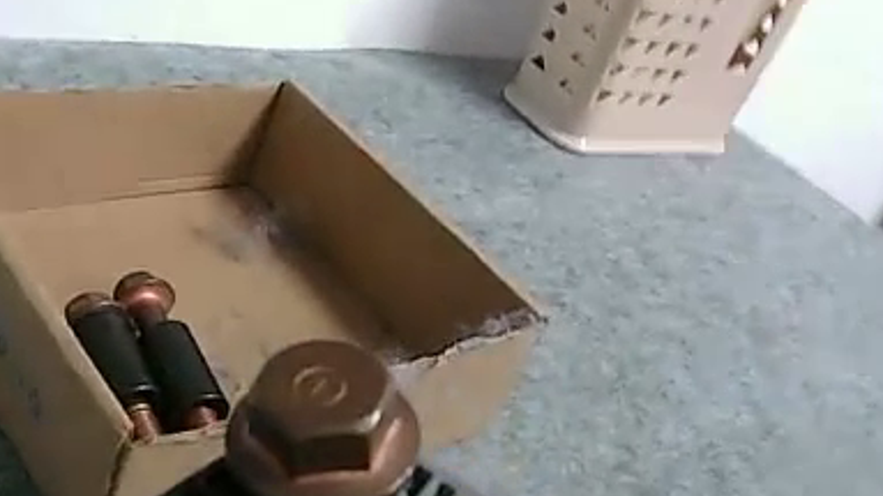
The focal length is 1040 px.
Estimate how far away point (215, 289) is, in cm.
37.9
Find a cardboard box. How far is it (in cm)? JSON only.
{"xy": [28, 197], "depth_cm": 37.6}
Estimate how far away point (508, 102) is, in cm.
64.5
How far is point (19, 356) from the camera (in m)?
0.28
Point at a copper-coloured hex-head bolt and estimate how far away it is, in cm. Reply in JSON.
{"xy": [326, 432], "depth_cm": 11.3}
